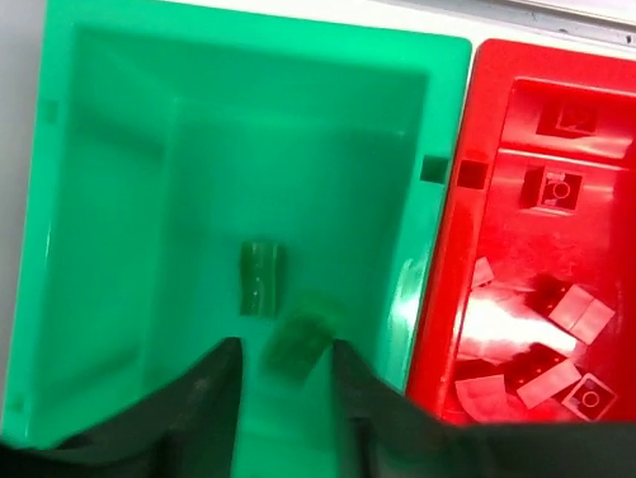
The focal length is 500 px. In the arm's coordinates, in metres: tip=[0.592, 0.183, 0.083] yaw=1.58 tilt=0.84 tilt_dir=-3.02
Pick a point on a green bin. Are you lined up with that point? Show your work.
Green bin: at (203, 131)
Spot straight below the gripper: (308, 326)
Gap right in the image ≈ -0.045 m
Gap up in the image ≈ 0.082 m
Image right, in the arm's axes = (cos(yaw), sin(yaw)) = (cos(1.58), sin(1.58)) = (-0.009, 1.000)
Image up, in the arm's axes = (-sin(yaw), cos(yaw)) = (-1.000, -0.009)
Move = gap right * image right + gap up * image up = -0.045 * (-0.009, 1.000) + 0.082 * (-1.000, -0.009) = (-0.082, -0.046) m
Goal = tip + move = (0.592, 0.183) + (-0.082, -0.046) = (0.510, 0.137) m
Length of the move = sqrt((-0.082)^2 + (-0.046)^2) = 0.094 m
Lined up (within 0.02 m)? 0.094 >= 0.02, so no
